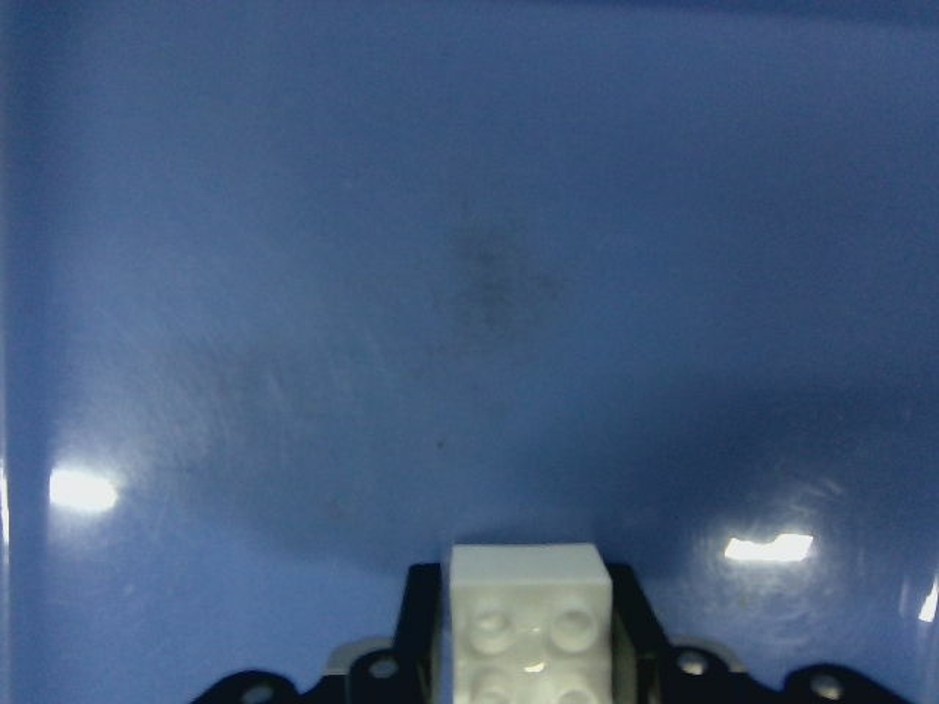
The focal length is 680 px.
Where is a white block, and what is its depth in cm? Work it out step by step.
Position in the image: (530, 605)
Edges: (452, 624), (609, 624)
Span in pixels = 609 − 452 = 157 px
Physical span ≈ 3.2 cm
Distance from the camera = focal length × physical span ÷ span in pixels = 680 × 3.2 ÷ 157 = 13.9 cm
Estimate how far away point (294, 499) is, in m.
0.163
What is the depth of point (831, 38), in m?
0.139
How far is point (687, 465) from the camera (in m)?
0.153
